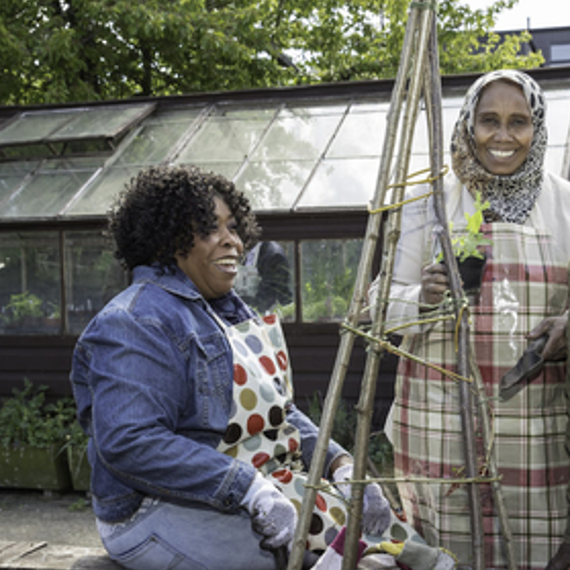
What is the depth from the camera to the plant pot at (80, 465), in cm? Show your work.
Edges: (78, 443), (86, 494)
Actual size across the line of sight ≈ 39.9 cm
Apparent size = sqrt((86 - 78)^2 + (494 - 443)^2) = 52 px
Focal length ≈ 790 px
Depth = focal length * actual size / apparent size = 790 * 39.9 / 52 = 606.2 cm
